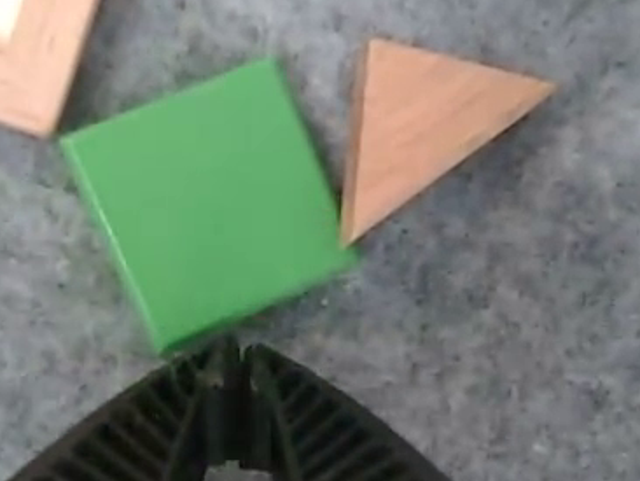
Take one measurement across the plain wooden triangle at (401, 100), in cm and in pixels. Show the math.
Actual size ≈ 2.4 cm
Endpoints: (362, 47), (452, 168)
Apparent size = √((452 − 362)² + (168 − 47)²) = 151 px
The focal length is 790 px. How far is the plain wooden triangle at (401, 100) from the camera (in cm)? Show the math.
Depth = focal length × actual size / apparent size = 790 × 2.4 / 151 = 12.6 cm
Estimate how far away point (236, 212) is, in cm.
12.0
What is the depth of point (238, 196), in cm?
12.0
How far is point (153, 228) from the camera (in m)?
0.12
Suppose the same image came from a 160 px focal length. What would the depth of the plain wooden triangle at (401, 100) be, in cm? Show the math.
Depth = focal length × actual size / apparent size = 160 × 2.4 / 151 = 2.5 cm
